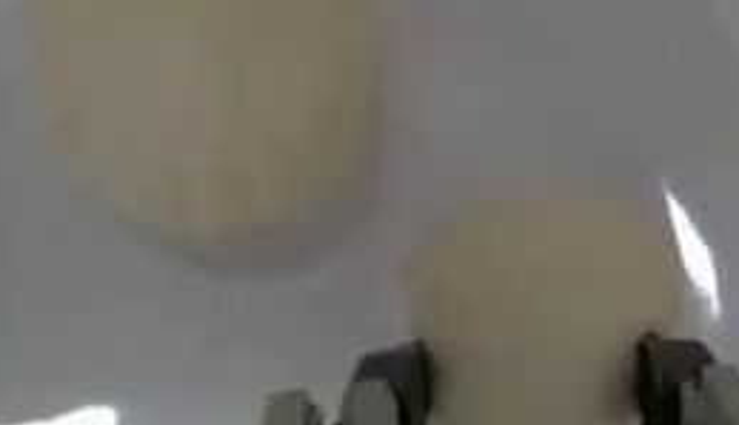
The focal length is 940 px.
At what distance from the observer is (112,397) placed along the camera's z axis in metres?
0.233

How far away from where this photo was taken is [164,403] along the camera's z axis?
0.771ft

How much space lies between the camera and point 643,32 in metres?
0.248

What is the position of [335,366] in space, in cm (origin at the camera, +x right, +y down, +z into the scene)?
(-0.8, 3.8, 24.3)

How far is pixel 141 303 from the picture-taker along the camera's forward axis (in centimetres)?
23.4

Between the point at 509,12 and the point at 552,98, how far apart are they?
2.6 cm

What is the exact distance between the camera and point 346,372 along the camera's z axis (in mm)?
243

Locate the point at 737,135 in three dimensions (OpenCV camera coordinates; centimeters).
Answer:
(10.4, -2.2, 25.5)

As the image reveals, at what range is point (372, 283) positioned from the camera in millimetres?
244

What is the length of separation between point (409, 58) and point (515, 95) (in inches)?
1.18

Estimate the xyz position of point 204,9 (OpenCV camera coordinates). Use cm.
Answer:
(-3.9, -4.9, 23.1)

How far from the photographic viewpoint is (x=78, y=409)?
231 millimetres

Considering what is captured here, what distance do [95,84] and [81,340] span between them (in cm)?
6.0

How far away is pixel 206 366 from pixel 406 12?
10.1 cm

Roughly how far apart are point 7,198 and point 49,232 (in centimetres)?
1.2

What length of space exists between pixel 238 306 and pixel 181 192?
0.031 metres

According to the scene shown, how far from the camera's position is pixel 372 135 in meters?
0.243

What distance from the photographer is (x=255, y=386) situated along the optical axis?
0.784 ft
